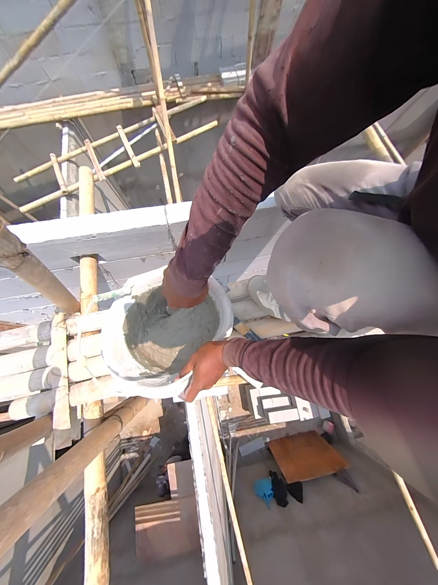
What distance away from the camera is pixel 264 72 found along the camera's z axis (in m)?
0.206

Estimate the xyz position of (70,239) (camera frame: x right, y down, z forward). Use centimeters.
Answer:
(-47.6, -17.0, 65.6)

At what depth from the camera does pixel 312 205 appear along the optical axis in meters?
0.512

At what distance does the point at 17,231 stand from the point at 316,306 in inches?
33.78

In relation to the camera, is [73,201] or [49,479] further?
[73,201]

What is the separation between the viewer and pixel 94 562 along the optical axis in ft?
1.798

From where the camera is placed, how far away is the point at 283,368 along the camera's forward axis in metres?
0.315

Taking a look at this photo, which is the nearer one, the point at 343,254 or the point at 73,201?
the point at 343,254

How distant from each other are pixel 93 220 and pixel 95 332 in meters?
0.363

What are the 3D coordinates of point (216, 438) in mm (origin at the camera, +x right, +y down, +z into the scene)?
(-23, 1191, 1671)

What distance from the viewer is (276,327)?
2.123ft

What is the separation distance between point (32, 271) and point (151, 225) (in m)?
0.344

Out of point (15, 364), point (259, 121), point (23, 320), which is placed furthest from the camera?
point (23, 320)

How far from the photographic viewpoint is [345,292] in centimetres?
22.9

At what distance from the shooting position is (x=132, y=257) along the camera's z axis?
84.4 cm

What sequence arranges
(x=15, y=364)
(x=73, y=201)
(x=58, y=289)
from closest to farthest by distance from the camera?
(x=58, y=289), (x=15, y=364), (x=73, y=201)

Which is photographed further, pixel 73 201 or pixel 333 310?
pixel 73 201

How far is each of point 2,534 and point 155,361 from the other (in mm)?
340

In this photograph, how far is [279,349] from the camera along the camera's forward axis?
0.339 meters

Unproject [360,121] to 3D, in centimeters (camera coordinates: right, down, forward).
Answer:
(15.5, -18.6, 22.3)

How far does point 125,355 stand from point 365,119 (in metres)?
0.586

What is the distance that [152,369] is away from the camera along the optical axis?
517mm

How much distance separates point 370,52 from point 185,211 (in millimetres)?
575
